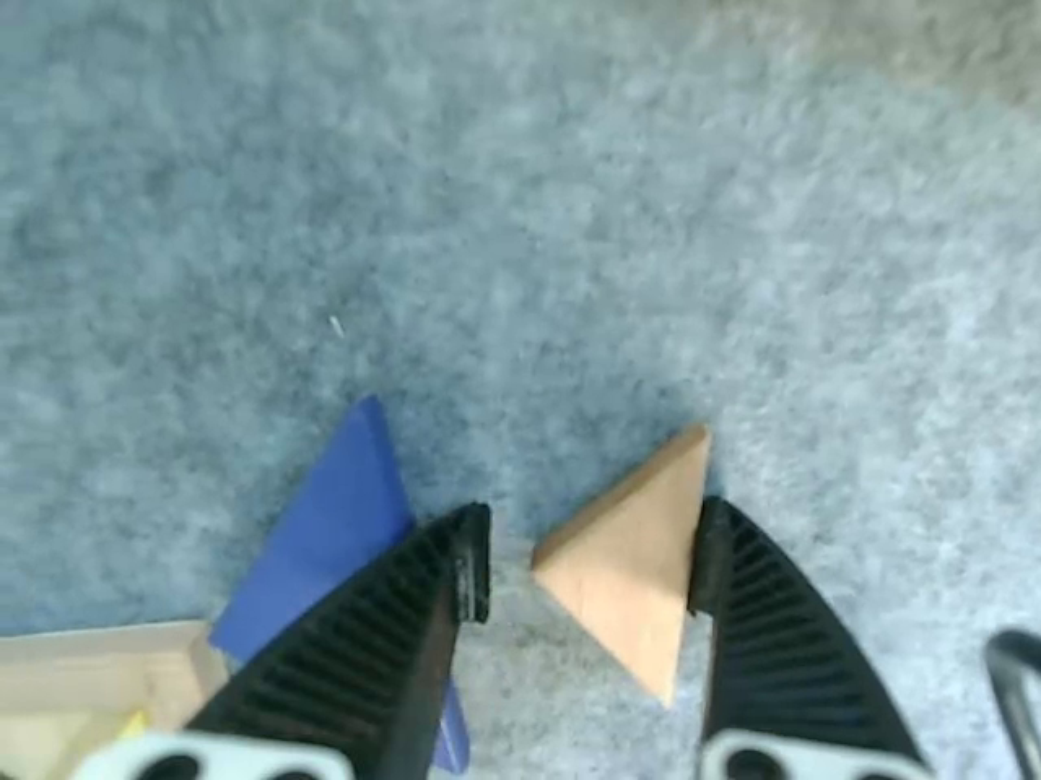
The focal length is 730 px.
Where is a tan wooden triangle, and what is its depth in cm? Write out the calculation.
Position in the image: (627, 554)
Opposite edges: (541, 544), (691, 565)
Size in the image = sqrt((691 - 541)^2 + (565 - 544)^2) = 151 px
Physical size: about 2.4 cm
Depth = focal length * physical size / size in the image = 730 * 2.4 / 151 = 11.6 cm
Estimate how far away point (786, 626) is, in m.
0.093
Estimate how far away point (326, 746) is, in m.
0.077
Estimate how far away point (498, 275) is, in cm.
10.8
